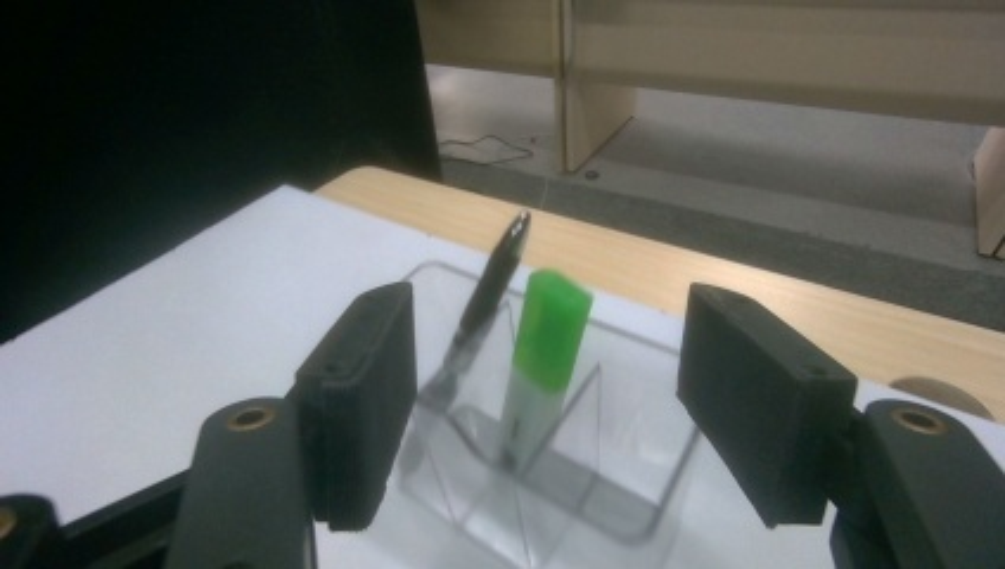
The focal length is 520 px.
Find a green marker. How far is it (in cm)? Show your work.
Pixel: (543, 344)
Opposite edges: (513, 364), (569, 377)
Span in pixels = sqrt((569 - 513)^2 + (377 - 364)^2) = 57 px
Real span ≈ 2.2 cm
Distance = focal length * real span / span in pixels = 520 * 2.2 / 57 = 20.1 cm
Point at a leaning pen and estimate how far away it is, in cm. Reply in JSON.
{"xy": [479, 304], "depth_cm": 20.1}
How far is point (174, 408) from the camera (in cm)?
31.1
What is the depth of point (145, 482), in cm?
27.4
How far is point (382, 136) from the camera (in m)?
1.45
